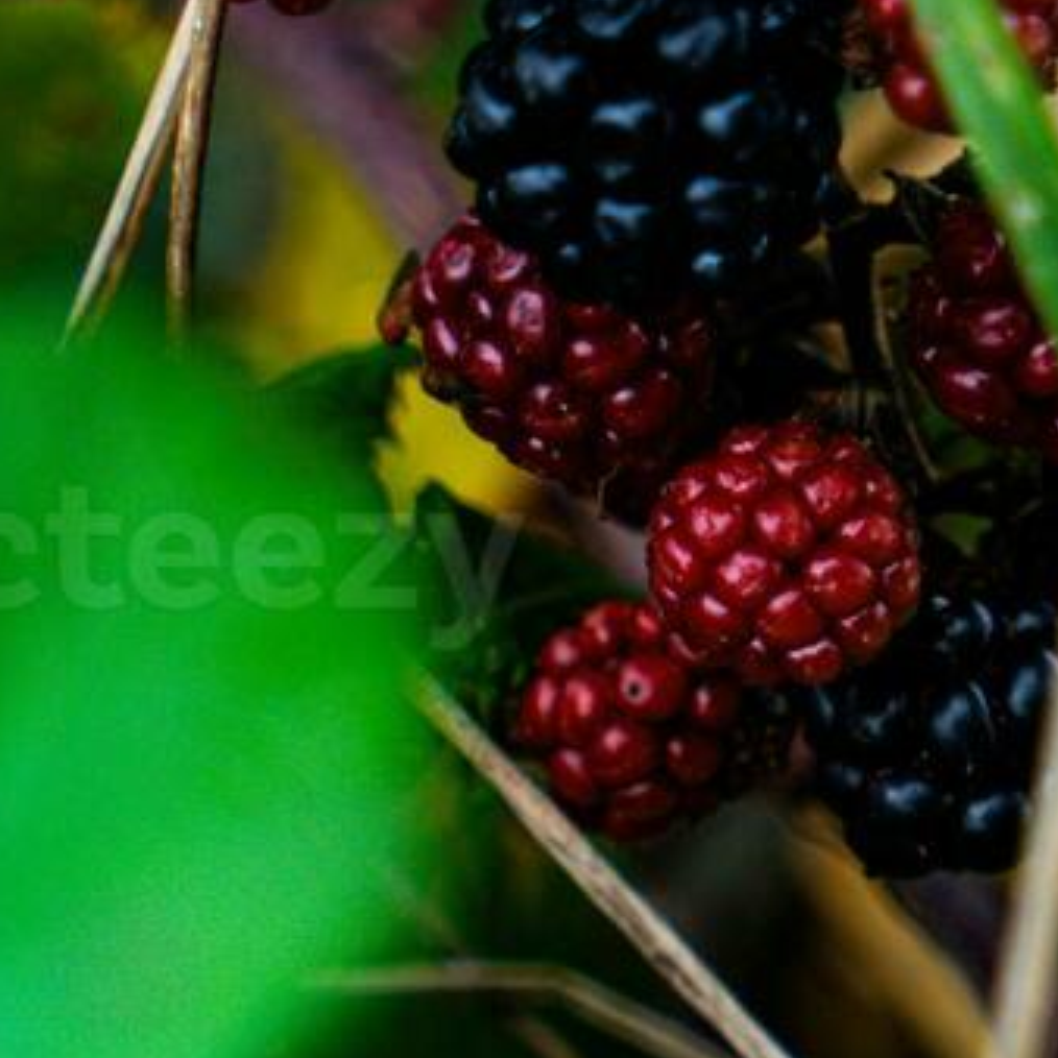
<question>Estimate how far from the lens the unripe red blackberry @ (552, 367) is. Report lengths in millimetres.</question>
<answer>Approximately 198 millimetres.</answer>
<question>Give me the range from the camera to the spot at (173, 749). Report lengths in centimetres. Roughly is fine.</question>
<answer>Looks like 19 centimetres.</answer>
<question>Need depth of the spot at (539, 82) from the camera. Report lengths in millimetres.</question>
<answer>The camera is 187 millimetres from the spot at (539, 82).</answer>
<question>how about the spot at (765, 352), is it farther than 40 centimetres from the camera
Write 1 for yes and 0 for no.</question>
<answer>0</answer>
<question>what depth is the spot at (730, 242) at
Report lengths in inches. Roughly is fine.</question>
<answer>7 inches or so.</answer>
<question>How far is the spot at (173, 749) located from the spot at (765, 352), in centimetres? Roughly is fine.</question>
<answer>Roughly 4 centimetres in a straight line.</answer>
